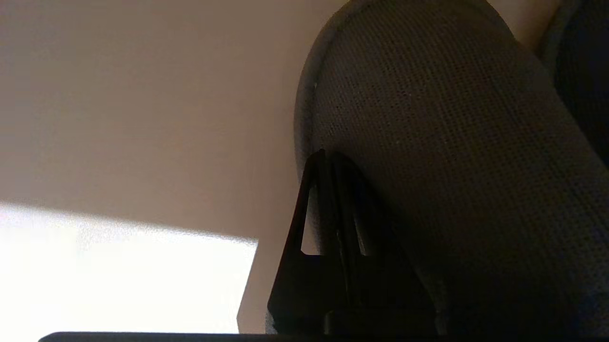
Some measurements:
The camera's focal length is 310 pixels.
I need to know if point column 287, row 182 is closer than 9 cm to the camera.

no

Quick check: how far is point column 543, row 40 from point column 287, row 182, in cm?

15.3

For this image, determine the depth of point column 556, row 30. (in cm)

15.6

